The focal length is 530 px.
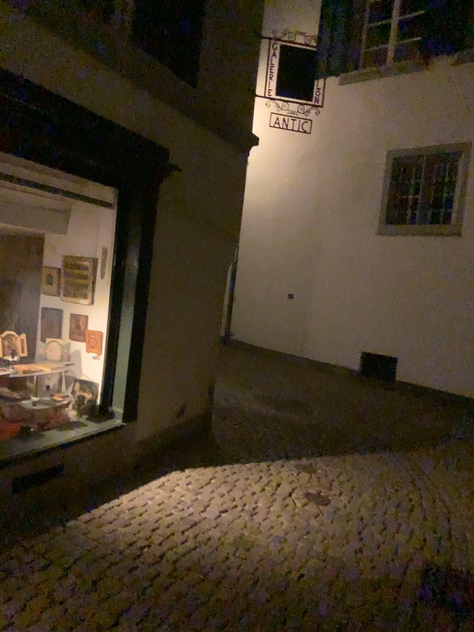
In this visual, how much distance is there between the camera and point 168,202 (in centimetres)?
421

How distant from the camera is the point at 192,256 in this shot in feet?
15.1

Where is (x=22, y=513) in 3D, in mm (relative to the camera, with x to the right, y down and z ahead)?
(-1228, 1174, 3021)

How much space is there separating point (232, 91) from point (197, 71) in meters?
0.56

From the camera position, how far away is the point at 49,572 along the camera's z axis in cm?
259

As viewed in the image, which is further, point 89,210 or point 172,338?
point 172,338

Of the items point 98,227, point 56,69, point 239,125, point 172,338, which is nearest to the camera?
point 56,69

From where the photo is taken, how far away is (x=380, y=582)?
298 centimetres

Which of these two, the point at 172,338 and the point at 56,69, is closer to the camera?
the point at 56,69

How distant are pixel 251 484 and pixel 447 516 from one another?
1.51 meters

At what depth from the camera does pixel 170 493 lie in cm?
372

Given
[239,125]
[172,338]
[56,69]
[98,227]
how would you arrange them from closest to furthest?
[56,69] < [98,227] < [172,338] < [239,125]

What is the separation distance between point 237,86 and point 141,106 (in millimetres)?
1445

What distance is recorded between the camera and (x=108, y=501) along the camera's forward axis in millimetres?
3461

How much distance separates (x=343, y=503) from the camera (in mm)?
3957

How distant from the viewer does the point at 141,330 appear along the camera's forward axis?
399 cm

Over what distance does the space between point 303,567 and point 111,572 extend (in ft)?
3.54

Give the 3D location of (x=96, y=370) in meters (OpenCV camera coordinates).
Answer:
(-1.05, 0.46, 3.93)

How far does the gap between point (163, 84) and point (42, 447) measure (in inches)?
104

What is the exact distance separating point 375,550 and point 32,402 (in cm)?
241

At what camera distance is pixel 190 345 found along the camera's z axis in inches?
186

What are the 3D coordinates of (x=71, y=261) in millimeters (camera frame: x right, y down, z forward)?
(-1281, -369, 4098)
